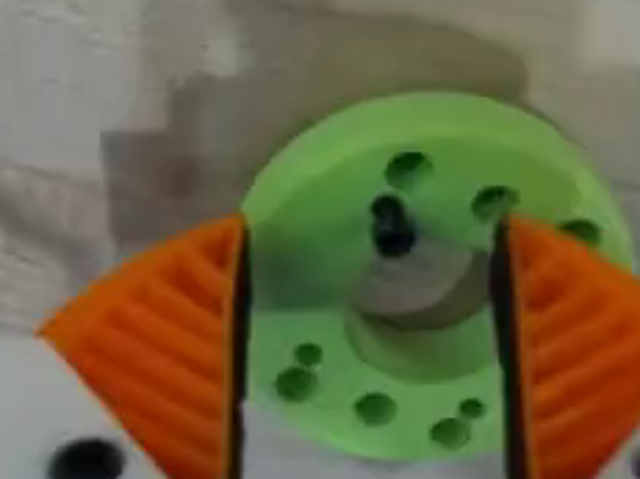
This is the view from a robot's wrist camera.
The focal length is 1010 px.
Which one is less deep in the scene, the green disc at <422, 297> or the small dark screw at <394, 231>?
The small dark screw.
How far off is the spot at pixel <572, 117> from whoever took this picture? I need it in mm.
215 millimetres.
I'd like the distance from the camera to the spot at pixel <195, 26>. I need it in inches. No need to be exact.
8 inches.
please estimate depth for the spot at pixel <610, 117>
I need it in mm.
215 millimetres.
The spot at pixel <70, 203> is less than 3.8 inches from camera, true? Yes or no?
No.
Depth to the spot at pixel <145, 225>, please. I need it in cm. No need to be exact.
23 centimetres.
